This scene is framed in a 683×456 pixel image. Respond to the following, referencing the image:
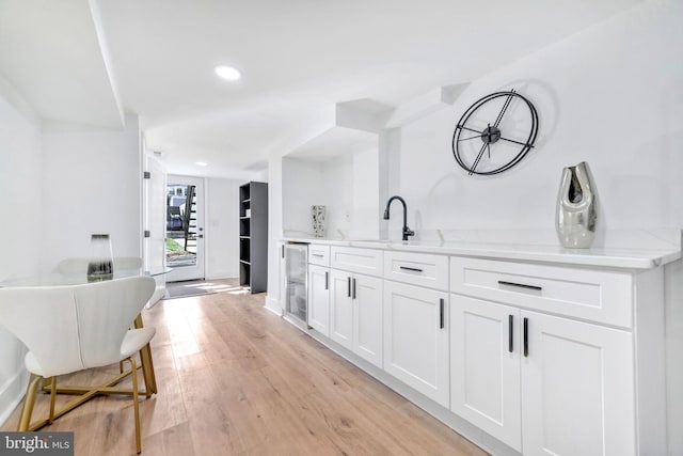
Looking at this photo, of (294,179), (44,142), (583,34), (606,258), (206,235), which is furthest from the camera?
(206,235)

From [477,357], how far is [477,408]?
0.23m

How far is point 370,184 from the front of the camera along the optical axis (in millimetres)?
2953

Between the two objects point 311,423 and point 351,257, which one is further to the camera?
point 351,257

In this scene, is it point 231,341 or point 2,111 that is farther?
point 231,341

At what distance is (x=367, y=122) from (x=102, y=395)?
2.81m

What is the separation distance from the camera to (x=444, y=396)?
1488 mm

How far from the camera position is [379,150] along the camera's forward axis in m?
2.82

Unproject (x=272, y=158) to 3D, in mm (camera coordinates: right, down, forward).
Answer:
(-908, -915, 3857)

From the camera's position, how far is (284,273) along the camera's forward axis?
3.31 meters

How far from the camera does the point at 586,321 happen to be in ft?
3.36

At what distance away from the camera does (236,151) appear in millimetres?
3959

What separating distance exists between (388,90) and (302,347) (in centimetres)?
225

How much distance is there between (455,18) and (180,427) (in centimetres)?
251

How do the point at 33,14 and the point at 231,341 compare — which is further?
the point at 231,341

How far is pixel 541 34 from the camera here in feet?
5.22

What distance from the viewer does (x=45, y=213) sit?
2.27 m

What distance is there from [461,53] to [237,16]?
1.29 metres

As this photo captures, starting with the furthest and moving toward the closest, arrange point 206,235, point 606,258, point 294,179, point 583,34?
point 206,235 > point 294,179 > point 583,34 > point 606,258

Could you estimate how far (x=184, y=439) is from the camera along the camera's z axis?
144 cm

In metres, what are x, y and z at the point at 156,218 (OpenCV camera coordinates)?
(-2.38, -0.12, 3.76)

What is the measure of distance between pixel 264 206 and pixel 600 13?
171 inches

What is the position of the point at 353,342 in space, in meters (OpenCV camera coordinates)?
(0.09, 0.84, 2.15)
